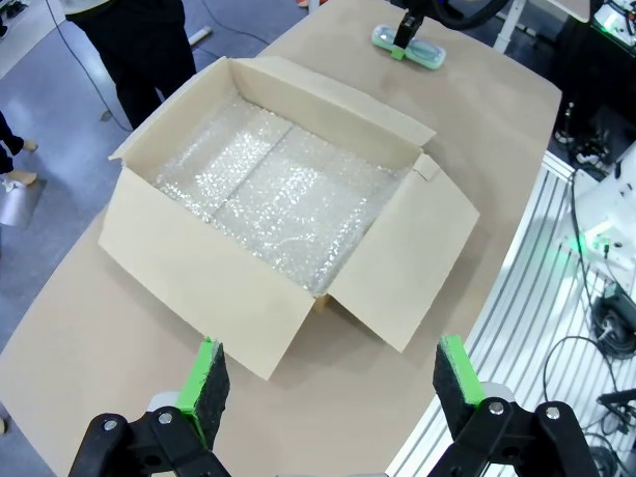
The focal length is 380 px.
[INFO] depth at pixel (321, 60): 28in
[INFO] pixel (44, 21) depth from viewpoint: 87in
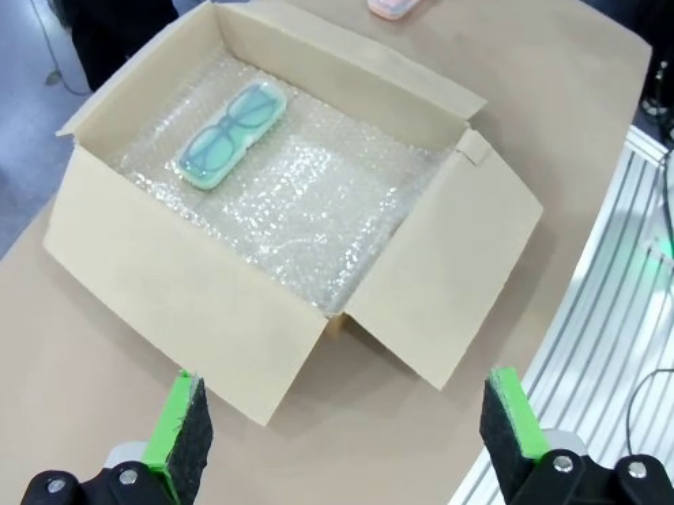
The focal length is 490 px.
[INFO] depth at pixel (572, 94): 26in
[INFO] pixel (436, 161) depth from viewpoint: 22in
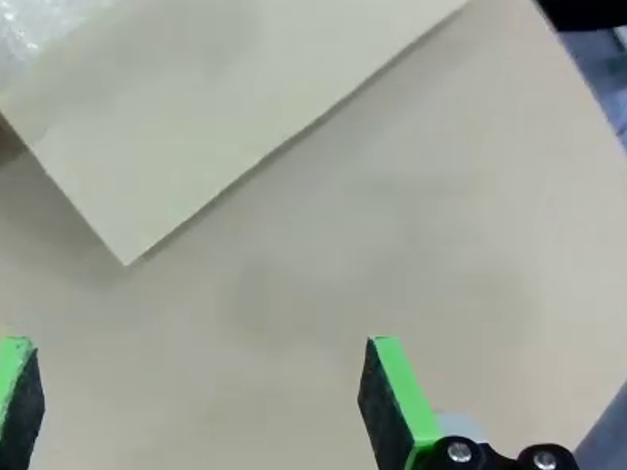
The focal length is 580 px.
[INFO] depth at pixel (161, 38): 11in
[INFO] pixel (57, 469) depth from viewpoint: 13in
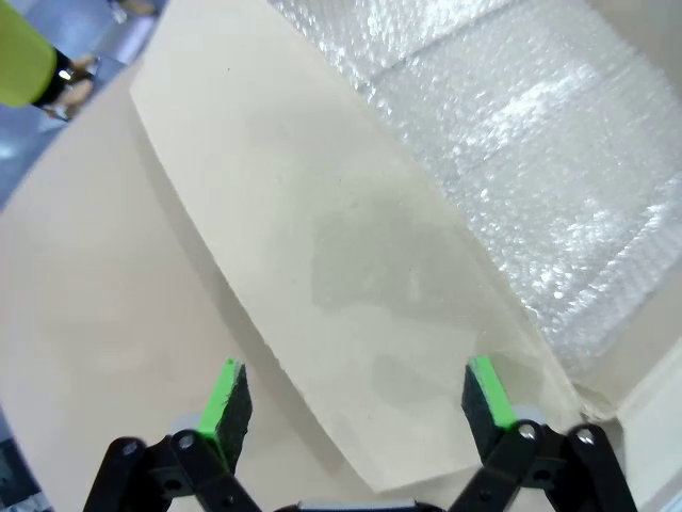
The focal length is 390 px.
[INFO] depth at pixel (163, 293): 10in
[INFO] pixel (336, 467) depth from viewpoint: 9in
